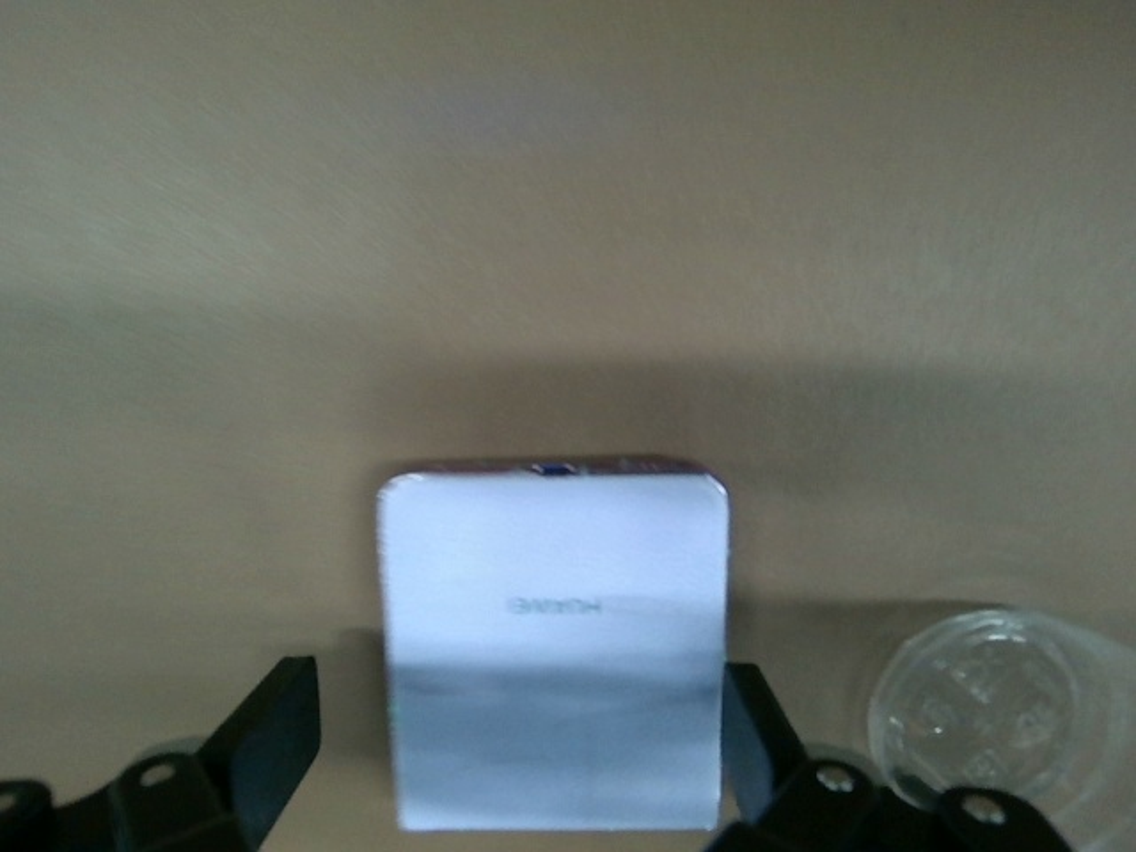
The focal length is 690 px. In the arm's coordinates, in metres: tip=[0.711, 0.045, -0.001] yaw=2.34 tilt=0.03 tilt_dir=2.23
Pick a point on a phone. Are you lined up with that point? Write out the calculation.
Phone: at (554, 650)
Going straight down, the gripper lands at: (527, 678)
Error right in the image ≈ 0.007 m
Error up in the image ≈ 0.011 m
Image right, in the arm's axes = (cos(yaw), sin(yaw)) = (cos(2.34), sin(2.34)) = (-0.696, 0.718)
Image up, in the arm's axes = (-sin(yaw), cos(yaw)) = (-0.718, -0.696)
Move = error right × image right + error up × image up = 0.007 × (-0.696, 0.718) + 0.011 × (-0.718, -0.696) = (-0.013, -0.003) m
Goal = tip + move = (0.711, 0.045) + (-0.013, -0.003) = (0.698, 0.042) m
Distance to move = √((-0.013)² + (-0.003)²) = 0.013 m
Lined up (within 0.02 m)? 0.013 < 0.02, so yes
